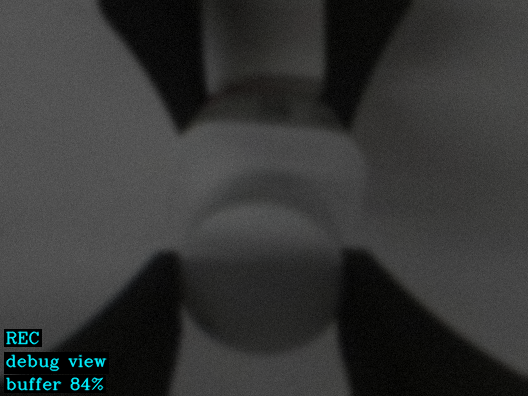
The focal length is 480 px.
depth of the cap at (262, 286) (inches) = 4
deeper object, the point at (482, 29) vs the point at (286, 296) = point at (482, 29)
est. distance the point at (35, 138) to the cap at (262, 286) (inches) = 6
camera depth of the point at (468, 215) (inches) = 9
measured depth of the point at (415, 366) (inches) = 3
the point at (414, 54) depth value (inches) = 8
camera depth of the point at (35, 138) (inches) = 9
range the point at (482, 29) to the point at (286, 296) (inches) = 7
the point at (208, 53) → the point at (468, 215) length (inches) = 6
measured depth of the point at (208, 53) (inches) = 8
